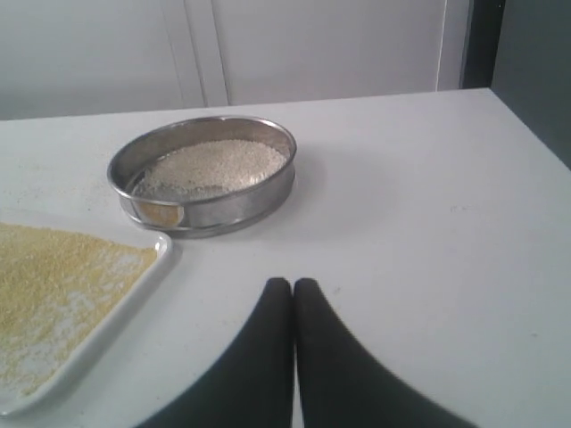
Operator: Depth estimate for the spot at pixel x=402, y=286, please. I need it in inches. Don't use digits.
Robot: Fourteen inches.
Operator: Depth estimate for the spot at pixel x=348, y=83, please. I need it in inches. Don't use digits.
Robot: Thirty-three inches.
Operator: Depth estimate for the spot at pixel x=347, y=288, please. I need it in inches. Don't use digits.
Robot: Fourteen inches.
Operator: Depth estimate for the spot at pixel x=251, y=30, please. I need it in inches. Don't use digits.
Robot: Thirty-one inches.
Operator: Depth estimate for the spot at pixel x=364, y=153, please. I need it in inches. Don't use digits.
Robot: Twenty-two inches.
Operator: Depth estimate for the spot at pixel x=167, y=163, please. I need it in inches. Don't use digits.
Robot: Twenty-two inches.
